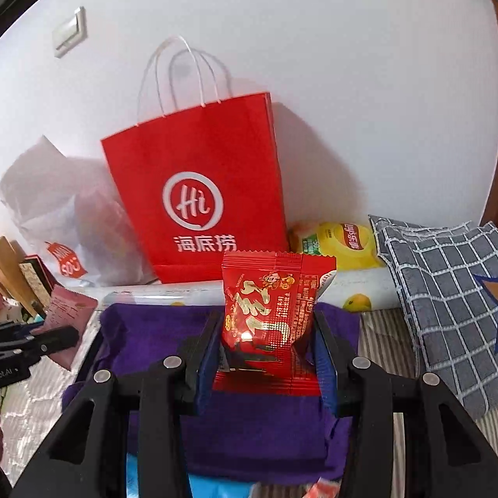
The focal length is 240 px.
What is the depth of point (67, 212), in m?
0.271
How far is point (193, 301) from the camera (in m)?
0.313
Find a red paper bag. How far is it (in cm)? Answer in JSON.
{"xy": [200, 185], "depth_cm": 27.3}
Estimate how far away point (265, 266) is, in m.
0.108
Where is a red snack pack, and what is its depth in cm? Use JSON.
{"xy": [276, 311], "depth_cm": 10.0}
